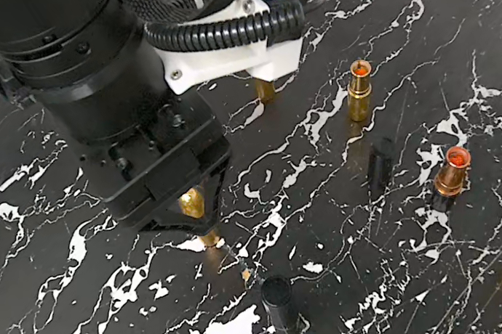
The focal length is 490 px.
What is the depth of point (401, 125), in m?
0.435
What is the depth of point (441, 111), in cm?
43.9
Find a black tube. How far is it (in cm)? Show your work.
Location: (281, 22)
Edge pixels: (148, 41), (303, 17)
Size in the image = √((303 - 148)² + (41 - 17)²) = 157 px
Physical size ≈ 6.1 cm
Distance from the camera = focal length × physical size / size in the image = 490 × 6.1 / 157 = 19.0 cm
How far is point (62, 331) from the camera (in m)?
0.377
